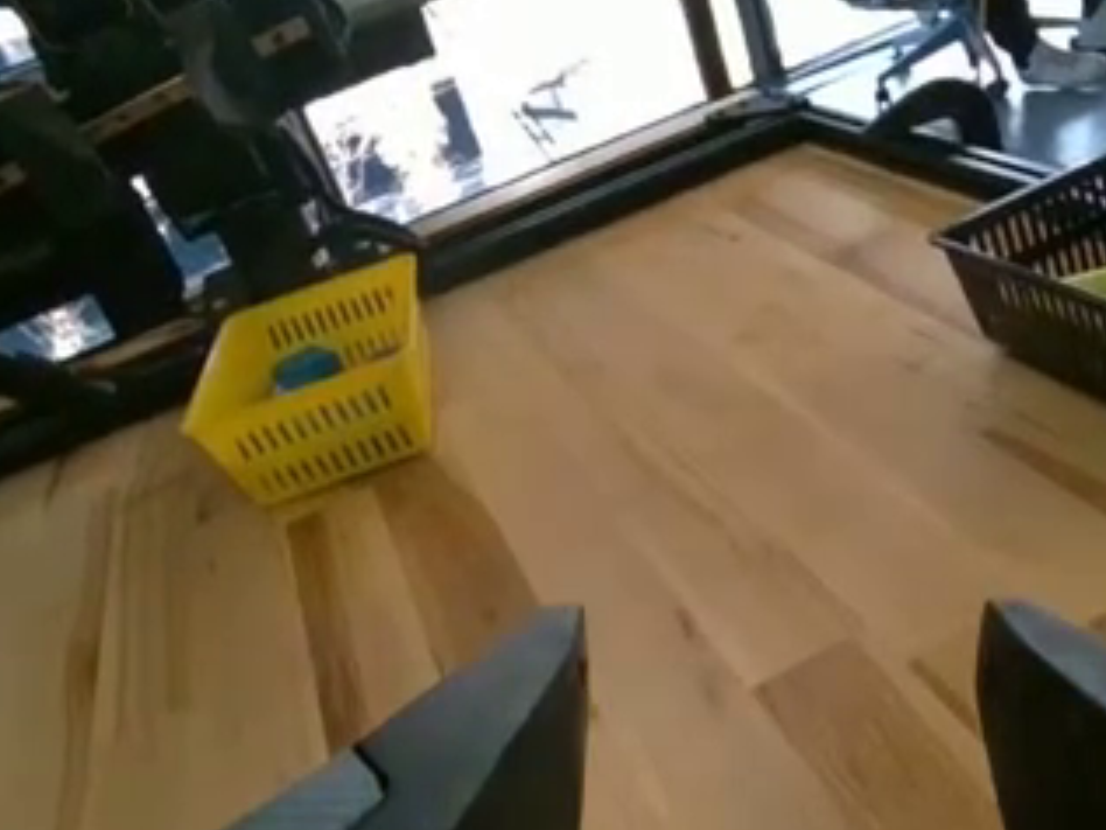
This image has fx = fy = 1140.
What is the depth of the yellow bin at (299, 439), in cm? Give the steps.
Physical span ≈ 11.5 cm
Edge pixels: (187, 433), (425, 348)
Span in pixels = √((425 - 187)² + (433 - 348)²) = 253 px
Distance = focal length · physical span / span in pixels = 1140 · 11.5 / 253 = 51.8 cm
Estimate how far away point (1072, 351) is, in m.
0.44
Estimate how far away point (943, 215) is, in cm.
63.8
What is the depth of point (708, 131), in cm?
85.5
